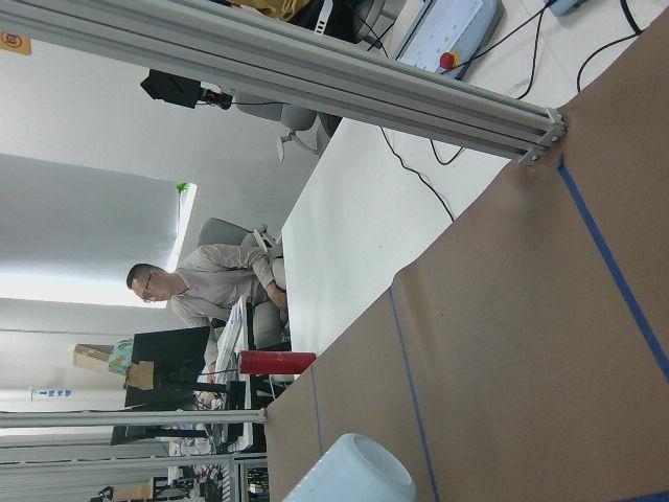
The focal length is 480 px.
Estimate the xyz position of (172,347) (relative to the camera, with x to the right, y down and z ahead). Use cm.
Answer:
(-71.4, 43.2, 212.2)

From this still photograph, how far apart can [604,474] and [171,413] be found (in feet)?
3.771

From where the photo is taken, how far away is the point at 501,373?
0.614m

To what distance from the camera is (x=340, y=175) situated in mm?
1414

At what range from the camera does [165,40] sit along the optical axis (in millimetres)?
397

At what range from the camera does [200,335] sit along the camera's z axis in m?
2.158

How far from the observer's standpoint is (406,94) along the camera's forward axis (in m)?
0.480

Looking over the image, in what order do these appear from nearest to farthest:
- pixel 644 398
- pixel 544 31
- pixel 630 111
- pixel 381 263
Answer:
pixel 644 398 < pixel 630 111 < pixel 544 31 < pixel 381 263

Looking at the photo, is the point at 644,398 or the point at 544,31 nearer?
the point at 644,398

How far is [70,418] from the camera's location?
1240 mm

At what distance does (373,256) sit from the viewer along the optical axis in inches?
46.15

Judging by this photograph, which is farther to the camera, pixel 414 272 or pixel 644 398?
pixel 414 272

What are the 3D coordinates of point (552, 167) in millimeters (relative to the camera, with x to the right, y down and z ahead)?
(256, -96, 572)

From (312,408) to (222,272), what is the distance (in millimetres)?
1626

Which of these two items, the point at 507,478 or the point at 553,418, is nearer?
the point at 553,418

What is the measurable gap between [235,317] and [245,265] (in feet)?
1.236

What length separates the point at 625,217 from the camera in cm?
48.4

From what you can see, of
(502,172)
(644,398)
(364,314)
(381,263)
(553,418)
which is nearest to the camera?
(644,398)

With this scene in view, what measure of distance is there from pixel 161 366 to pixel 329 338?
1.139 metres

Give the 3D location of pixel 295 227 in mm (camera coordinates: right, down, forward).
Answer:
(-144, -78, 1723)

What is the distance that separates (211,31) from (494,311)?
1.544ft

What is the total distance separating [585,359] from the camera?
19.97 inches

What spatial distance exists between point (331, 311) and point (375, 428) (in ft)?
1.676
